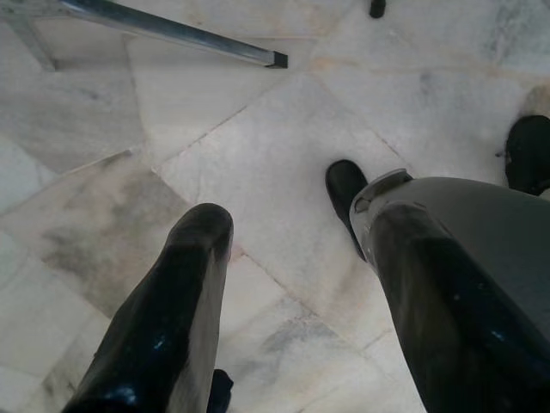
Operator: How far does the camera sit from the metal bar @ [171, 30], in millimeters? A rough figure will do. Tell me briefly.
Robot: About 390 mm.
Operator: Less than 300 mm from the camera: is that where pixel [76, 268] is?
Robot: no
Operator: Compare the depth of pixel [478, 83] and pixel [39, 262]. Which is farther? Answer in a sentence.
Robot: Pixel [39, 262] is further.
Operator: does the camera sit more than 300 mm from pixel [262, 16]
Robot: yes
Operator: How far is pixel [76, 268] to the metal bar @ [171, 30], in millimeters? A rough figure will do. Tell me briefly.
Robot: roughly 511 mm
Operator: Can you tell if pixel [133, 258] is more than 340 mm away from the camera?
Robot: yes
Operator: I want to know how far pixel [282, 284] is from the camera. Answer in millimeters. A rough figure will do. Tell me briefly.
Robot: Depth: 649 mm.
